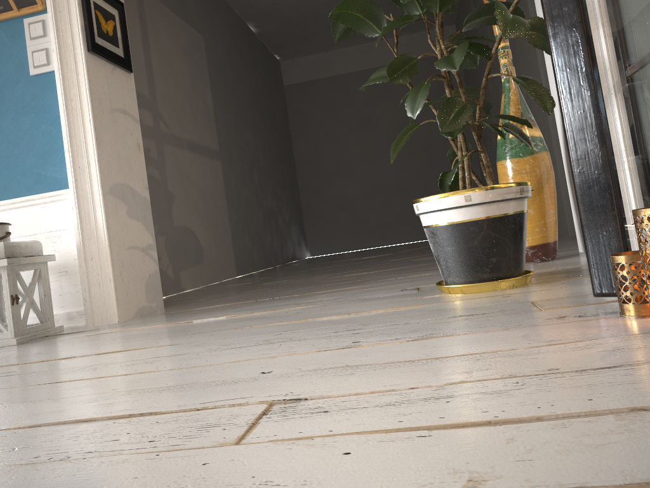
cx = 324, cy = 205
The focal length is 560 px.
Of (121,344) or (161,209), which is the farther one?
(161,209)

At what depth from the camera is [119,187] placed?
8.28 feet

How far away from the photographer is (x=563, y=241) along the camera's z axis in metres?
3.23

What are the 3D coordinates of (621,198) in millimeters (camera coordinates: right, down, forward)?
(593, -14, 1123)

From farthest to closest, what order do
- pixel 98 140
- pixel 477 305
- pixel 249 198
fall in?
pixel 249 198 → pixel 98 140 → pixel 477 305

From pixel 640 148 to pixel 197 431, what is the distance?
95cm

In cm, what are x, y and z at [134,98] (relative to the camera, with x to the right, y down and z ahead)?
(-95, -53, 281)

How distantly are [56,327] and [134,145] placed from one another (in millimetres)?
915

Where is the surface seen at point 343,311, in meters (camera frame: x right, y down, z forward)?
(0.05, 0.31, 1.65)

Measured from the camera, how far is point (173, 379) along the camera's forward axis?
1.05 m

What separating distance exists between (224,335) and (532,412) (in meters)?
1.06

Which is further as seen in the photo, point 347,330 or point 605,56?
point 347,330

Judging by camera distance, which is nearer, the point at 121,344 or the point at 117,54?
the point at 121,344

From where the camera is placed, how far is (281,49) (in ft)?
26.3

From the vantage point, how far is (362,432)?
0.61 metres

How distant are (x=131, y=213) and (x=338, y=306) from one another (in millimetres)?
1271

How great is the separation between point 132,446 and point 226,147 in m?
4.88

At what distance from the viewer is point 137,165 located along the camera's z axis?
8.93 ft

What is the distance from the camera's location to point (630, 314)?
978 millimetres

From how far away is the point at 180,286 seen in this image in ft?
13.0

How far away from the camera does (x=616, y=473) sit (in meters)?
0.44

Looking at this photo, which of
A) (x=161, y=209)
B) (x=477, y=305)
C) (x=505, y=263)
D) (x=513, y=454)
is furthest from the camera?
(x=161, y=209)

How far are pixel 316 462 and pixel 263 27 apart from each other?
23.3 feet
